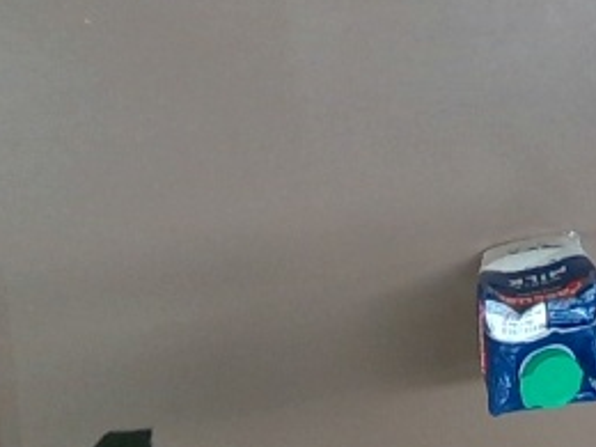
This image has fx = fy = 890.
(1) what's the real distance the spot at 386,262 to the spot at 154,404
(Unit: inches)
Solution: Roughly 8.3 in in a straight line.
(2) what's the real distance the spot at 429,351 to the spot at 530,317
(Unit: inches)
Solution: Roughly 8.9 in in a straight line.
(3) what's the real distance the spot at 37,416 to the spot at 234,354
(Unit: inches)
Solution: Roughly 6.3 in in a straight line.
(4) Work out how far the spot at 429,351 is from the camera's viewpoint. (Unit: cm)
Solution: About 68.3 cm from the camera.
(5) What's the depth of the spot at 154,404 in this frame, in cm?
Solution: Somewhere near 73.3 cm.
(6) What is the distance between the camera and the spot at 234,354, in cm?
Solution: The camera is 71.4 cm from the spot at 234,354.
